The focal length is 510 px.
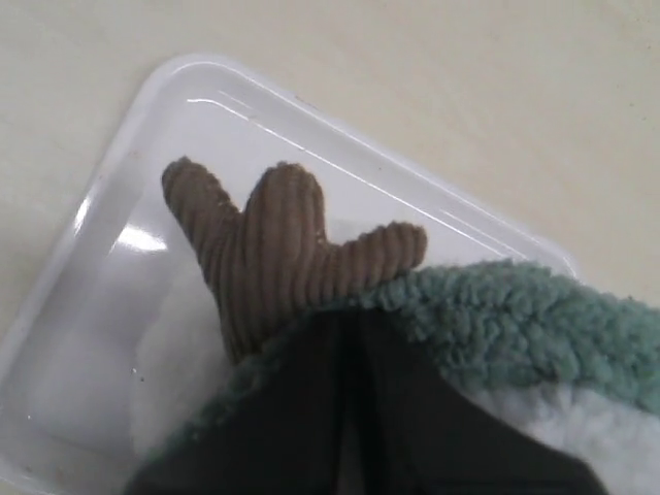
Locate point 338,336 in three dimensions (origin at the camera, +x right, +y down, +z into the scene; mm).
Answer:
(2, 22, 101)

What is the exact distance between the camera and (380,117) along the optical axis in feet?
0.888

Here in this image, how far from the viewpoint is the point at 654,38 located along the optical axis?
0.345 m

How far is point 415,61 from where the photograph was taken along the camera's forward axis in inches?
11.04

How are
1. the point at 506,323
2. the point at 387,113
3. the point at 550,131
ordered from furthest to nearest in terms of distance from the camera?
the point at 550,131 → the point at 387,113 → the point at 506,323

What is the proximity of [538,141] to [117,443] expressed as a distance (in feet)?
0.892

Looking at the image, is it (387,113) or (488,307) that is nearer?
(488,307)

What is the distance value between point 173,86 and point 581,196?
24.3 cm

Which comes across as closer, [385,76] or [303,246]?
[303,246]

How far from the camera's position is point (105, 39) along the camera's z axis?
227mm

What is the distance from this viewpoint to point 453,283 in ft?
0.359

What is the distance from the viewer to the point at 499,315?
105 millimetres

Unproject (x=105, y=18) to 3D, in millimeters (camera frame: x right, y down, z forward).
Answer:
(-99, -93, 228)

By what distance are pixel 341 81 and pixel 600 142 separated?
0.574 ft

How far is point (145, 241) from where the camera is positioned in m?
0.226

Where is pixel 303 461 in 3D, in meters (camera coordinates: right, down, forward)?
(-0.003, 0.026, 0.057)

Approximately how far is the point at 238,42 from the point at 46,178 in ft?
0.350

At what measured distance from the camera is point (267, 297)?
0.115 m

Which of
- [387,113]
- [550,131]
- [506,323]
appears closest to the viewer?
[506,323]

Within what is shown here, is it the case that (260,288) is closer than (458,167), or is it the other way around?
(260,288)

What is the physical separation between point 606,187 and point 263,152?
0.219 meters

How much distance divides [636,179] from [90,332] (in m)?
0.328

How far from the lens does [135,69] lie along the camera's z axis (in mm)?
230
